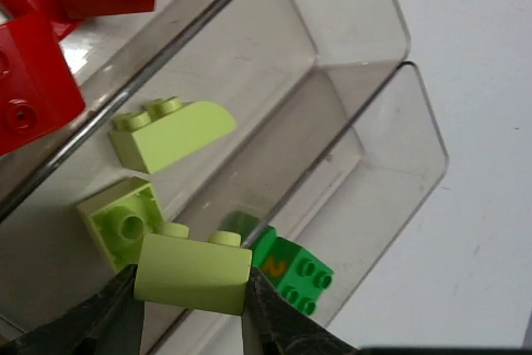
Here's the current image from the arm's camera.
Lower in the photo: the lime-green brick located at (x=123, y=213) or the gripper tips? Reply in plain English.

The gripper tips are lower in the photo.

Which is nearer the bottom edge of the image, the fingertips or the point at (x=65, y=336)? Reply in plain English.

The point at (x=65, y=336) is closer to the bottom edge than the fingertips.

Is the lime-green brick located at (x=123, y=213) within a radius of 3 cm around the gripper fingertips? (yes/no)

no

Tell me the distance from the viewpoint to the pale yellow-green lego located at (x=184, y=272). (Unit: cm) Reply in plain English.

The camera is 13.0 cm from the pale yellow-green lego located at (x=184, y=272).

